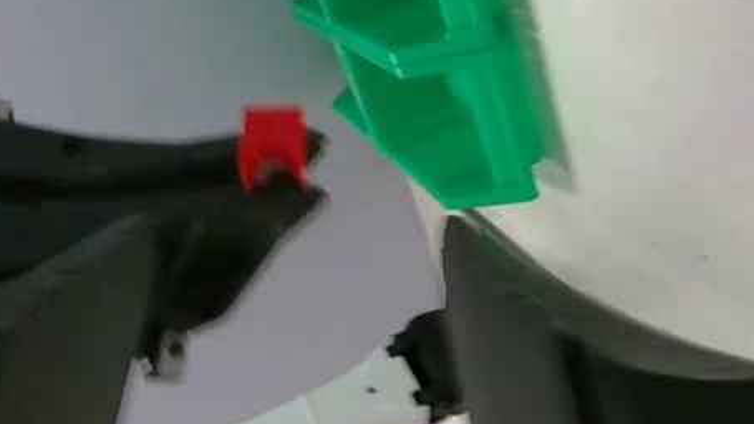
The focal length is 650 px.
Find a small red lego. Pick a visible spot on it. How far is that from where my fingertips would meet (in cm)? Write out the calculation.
Where the fingertips would meet: at (296, 226), depth: about 14.9 cm
Small red lego: at (275, 141), depth: about 17.1 cm
Ahead = object depth - fingertip depth = 17.1 - 14.9 = 2.2 cm
Right of the fingertips: about -0.6 cm
Down from the fingertips: about -1.9 cm
Distance = sqrt(ahead^2 + right^2 + down^2) = sqrt(2.2^2 + (-0.6)^2 + (-1.9)^2) = 3.0 cm
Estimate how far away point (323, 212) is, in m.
0.849
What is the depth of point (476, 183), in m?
0.482
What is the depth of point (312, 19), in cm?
61.6
